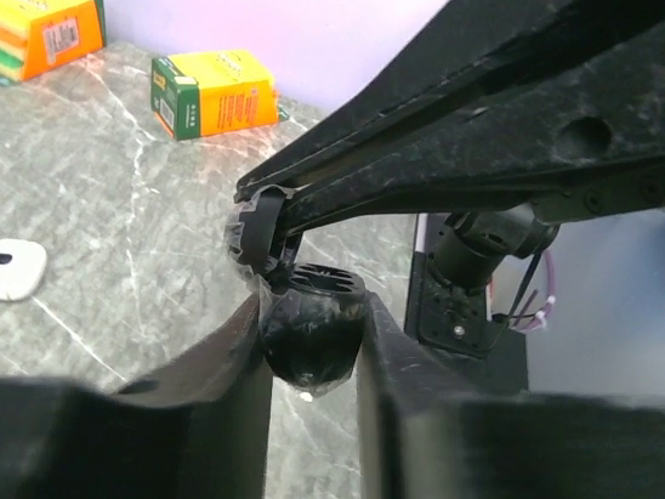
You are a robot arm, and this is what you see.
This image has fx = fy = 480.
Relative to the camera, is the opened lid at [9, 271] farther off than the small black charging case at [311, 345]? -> Yes.
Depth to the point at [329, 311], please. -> 11.1 centimetres.
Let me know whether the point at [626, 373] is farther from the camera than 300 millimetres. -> Yes.
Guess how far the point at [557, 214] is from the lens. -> 13.0 centimetres.
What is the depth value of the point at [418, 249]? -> 52.7 centimetres.
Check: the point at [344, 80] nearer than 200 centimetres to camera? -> Yes.
